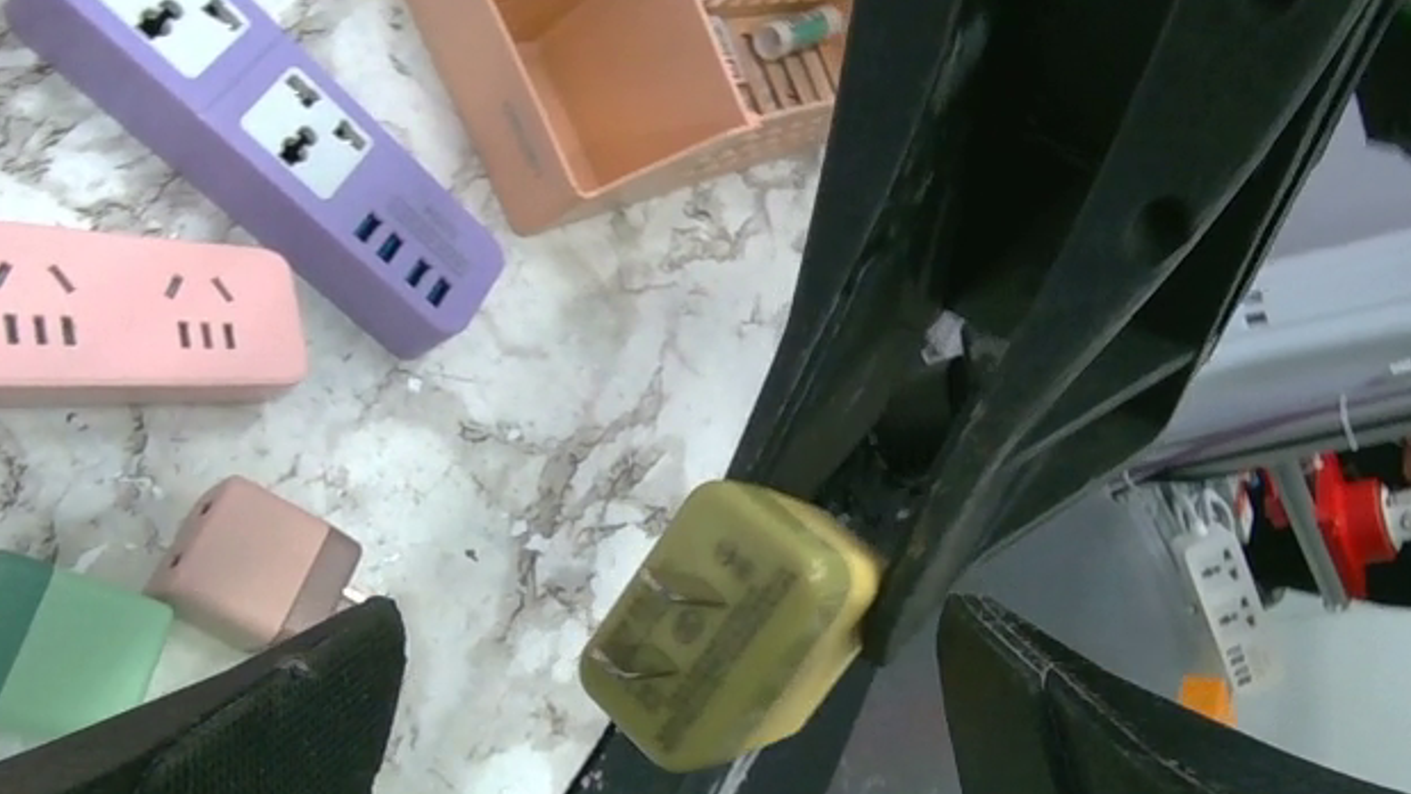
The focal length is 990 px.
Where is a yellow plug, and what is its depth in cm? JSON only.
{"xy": [719, 653], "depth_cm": 15.0}
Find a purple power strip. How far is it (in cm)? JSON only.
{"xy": [128, 7], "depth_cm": 28.4}
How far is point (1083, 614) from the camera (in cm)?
74.6
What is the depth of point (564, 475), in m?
0.411
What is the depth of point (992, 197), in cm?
18.6
